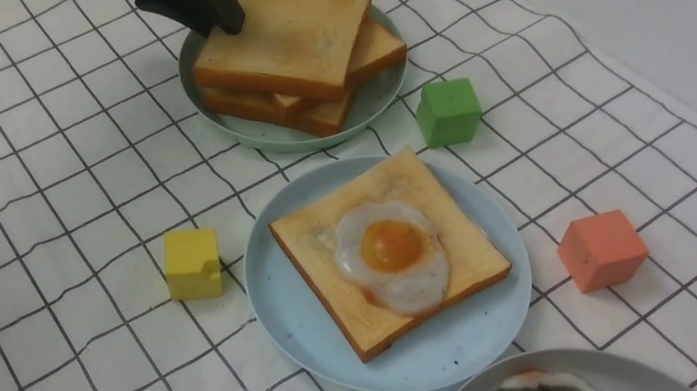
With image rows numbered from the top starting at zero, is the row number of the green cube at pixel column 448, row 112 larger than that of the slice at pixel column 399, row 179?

no

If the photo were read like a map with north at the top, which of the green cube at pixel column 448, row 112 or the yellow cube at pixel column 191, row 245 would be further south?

the yellow cube

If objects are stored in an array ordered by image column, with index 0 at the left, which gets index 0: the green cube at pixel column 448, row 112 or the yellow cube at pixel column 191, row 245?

the yellow cube

